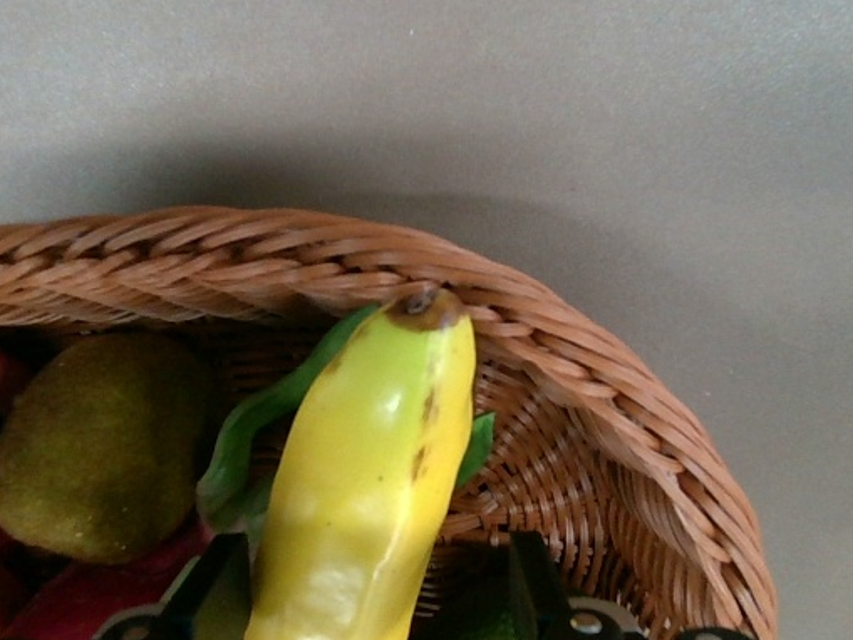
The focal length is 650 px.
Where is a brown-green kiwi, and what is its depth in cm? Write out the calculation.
Location: (101, 446)
Edge pixels: (71, 557), (132, 332)
Apparent span = sqrt((132 - 71)^2 + (557 - 332)^2) = 233 px
Actual span: about 6.2 cm
Distance from the camera = focal length * actual span / apparent span = 650 * 6.2 / 233 = 17.3 cm
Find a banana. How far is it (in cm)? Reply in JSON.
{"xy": [359, 505], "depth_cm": 12.6}
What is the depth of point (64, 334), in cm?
20.9
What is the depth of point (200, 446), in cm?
19.0
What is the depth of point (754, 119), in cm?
18.2
